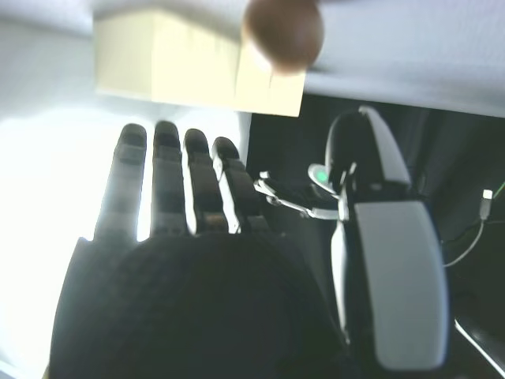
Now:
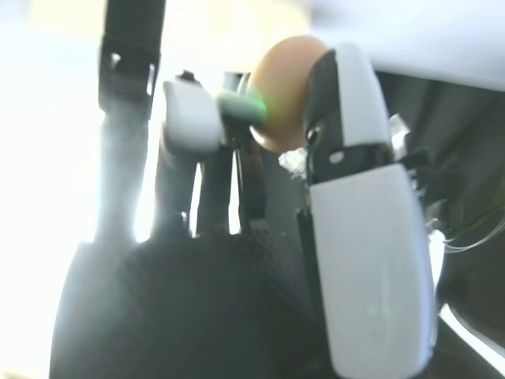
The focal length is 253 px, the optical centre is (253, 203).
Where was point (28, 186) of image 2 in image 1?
[72, 205]
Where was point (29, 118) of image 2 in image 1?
[77, 149]
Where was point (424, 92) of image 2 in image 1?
[424, 122]
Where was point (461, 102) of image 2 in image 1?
[460, 129]
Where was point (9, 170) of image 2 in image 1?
[58, 191]
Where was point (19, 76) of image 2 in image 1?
[72, 117]
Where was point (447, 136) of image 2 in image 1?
[450, 162]
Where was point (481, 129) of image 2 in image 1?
[482, 155]
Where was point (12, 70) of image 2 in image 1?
[68, 113]
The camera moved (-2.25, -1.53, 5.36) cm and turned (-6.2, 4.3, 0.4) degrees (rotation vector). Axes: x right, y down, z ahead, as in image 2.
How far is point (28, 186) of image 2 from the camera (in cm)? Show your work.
Match in image 1: (72, 205)
Lens distortion: too large to triangulate
Depth by eye ≈ 35.5 cm
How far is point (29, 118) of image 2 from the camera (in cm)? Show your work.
Match in image 1: (77, 149)
Lens distortion: too large to triangulate
Depth by eye ≈ 32.9 cm
